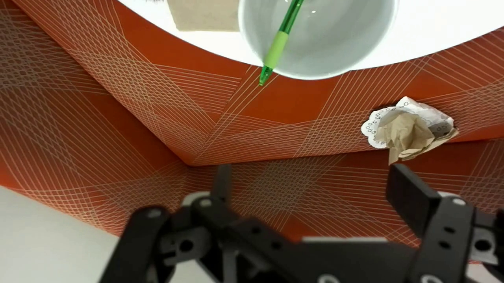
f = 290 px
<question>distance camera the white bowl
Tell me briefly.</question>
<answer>The camera is 28.8 centimeters from the white bowl.</answer>
